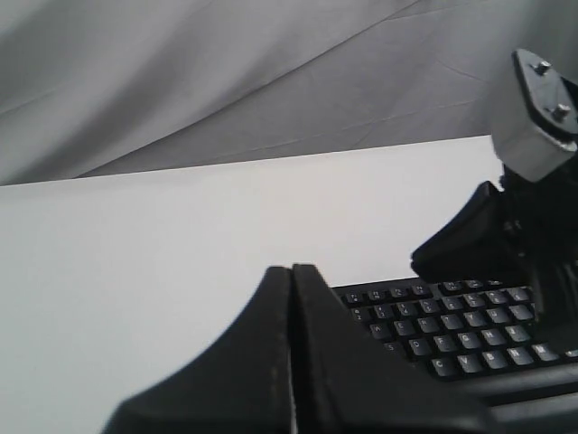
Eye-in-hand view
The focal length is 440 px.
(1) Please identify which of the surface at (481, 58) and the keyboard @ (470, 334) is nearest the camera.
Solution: the keyboard @ (470, 334)
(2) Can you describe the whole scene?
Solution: A plain white surface fills much of the view, with a grey, softly creased backdrop behind it. A black keyboard lies at the lower right, partly hidden by black gripper parts. The left side of the surface is empty.
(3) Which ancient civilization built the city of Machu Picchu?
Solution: The Inca built Machu Picchu.
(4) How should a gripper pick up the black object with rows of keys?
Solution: Grip it gently by its outer edges so that no keys are pressed or pulled loose.
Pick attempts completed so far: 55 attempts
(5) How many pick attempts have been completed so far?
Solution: 55 pick attempts have been completed so far.
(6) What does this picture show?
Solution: It shows a black keyboard on a white surface, with dark gripper parts in the foreground and at the right.
